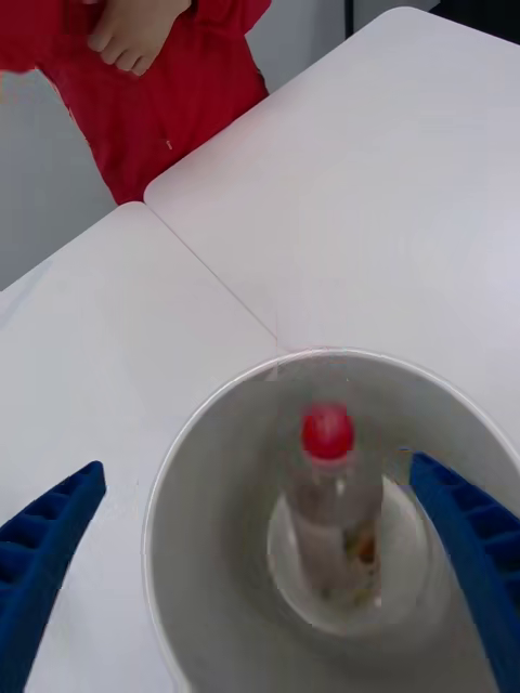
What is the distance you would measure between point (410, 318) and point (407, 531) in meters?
0.24

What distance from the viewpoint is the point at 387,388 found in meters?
0.28

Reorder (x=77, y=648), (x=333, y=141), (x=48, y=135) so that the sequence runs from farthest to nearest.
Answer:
1. (x=48, y=135)
2. (x=333, y=141)
3. (x=77, y=648)

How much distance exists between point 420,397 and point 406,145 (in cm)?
50.3

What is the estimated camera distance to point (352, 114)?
0.68 meters

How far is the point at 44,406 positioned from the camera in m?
0.56

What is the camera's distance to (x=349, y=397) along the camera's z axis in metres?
0.31

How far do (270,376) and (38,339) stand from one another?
468 mm

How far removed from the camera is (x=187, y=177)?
69.4 centimetres

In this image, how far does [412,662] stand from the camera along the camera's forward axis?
0.30 m

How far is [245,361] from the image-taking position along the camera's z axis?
53.1cm

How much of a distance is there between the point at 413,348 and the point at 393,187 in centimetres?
24.8

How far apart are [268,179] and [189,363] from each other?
0.32 metres

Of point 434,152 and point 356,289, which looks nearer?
point 356,289

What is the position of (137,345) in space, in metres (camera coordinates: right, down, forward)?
(-0.160, -0.005, 0.576)

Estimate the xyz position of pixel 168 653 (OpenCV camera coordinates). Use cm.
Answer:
(-4.3, 15.1, 20.8)

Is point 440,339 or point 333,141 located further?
point 333,141

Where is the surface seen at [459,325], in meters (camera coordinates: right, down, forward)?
(0.235, -0.028, 0.488)

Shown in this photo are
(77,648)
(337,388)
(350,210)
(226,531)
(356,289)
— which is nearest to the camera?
(337,388)

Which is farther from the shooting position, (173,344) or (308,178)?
(308,178)

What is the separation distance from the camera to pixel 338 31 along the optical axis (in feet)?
4.85

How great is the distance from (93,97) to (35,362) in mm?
378

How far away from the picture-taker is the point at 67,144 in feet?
3.99
